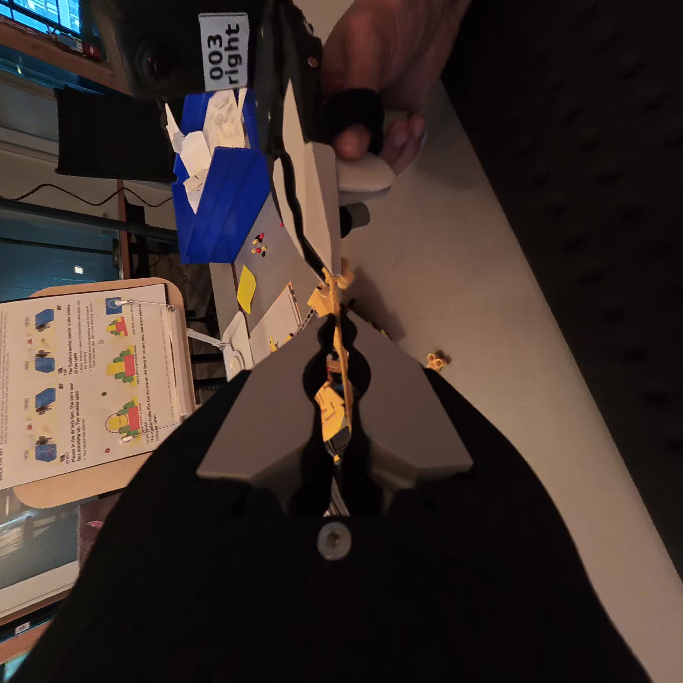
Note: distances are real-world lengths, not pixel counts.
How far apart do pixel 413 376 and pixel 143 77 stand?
0.22m

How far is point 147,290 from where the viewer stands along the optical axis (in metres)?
0.51

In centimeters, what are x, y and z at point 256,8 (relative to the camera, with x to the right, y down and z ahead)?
(-5.0, -19.4, 16.7)

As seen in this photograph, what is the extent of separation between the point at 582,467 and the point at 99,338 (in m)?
0.63

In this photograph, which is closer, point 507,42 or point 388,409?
point 388,409

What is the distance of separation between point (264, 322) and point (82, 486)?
0.35 m

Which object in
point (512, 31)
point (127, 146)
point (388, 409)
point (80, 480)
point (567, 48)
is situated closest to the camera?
point (388, 409)

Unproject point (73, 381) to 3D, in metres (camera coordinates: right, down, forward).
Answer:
(-0.417, 0.062, 0.446)

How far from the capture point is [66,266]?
3544 mm

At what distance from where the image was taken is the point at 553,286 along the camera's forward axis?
16.9 centimetres

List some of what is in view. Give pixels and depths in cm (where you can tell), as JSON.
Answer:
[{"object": "blue bin", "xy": [221, 207], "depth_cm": 47.6}, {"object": "thin yellow Lego strip", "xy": [342, 362]}, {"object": "board", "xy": [92, 380], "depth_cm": 45.2}]

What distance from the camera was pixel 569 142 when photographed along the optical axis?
15.6 cm

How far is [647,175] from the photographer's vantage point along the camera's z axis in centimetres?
13.3

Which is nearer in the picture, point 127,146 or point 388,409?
point 388,409

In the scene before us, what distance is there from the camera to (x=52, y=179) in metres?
3.59

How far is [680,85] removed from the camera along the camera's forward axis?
0.12 meters

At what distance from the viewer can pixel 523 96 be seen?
0.17 meters

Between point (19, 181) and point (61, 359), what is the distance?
15.868 ft
